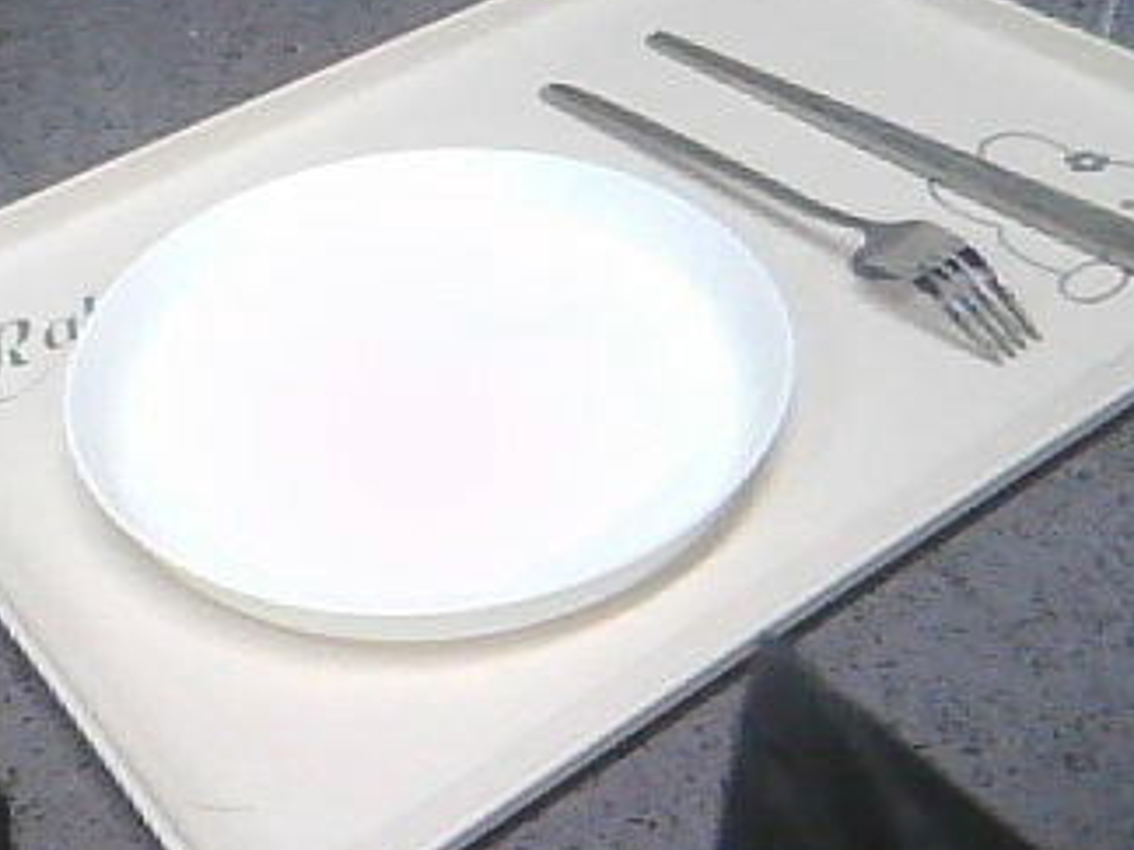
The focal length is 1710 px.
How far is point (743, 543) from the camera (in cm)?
40.0
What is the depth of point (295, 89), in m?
0.563
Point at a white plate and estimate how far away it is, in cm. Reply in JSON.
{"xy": [407, 393], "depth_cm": 44.9}
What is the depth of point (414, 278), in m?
0.486
